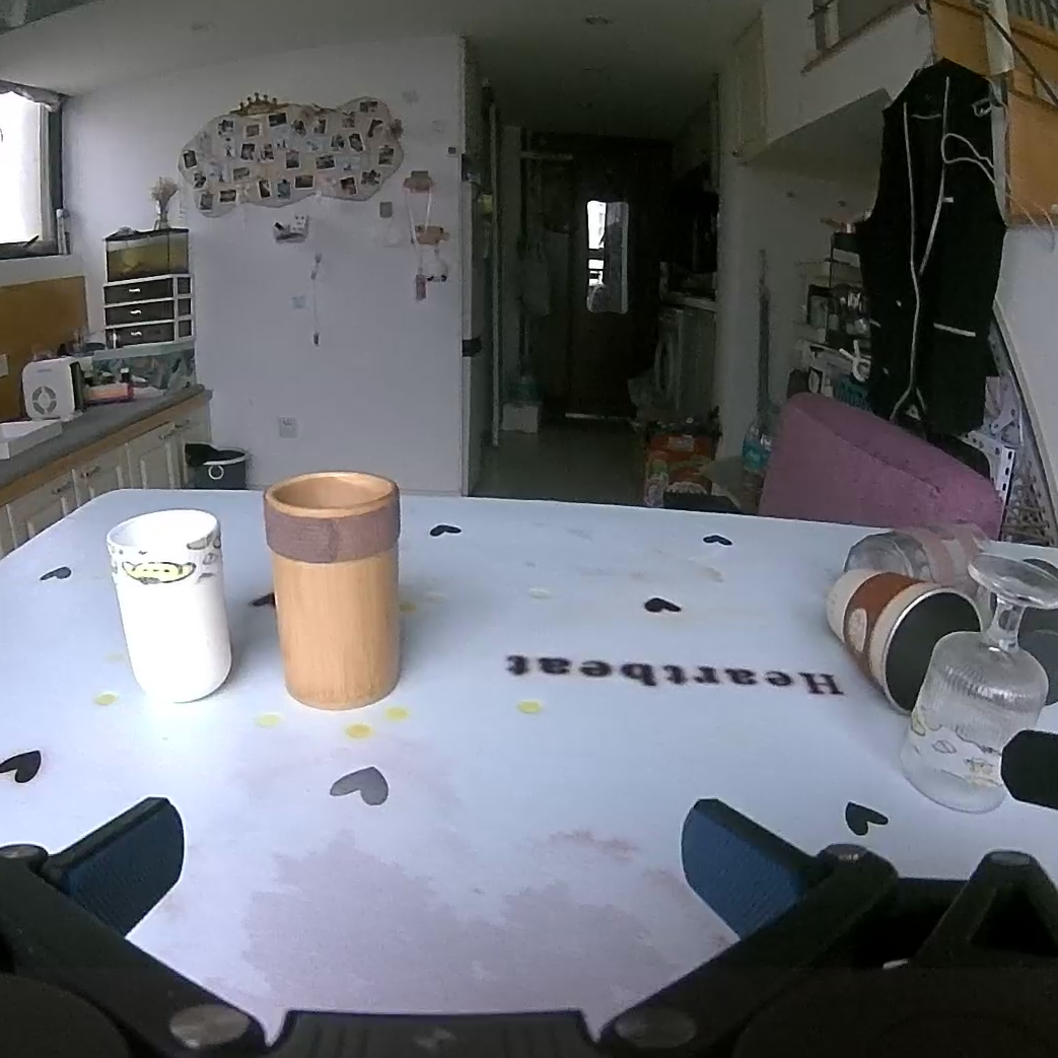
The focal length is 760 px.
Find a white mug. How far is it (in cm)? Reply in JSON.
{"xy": [166, 563], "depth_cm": 37.9}
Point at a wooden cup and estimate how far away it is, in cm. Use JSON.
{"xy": [330, 526], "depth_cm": 37.3}
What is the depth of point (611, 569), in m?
0.605
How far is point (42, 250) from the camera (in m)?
2.571
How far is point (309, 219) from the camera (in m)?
2.657
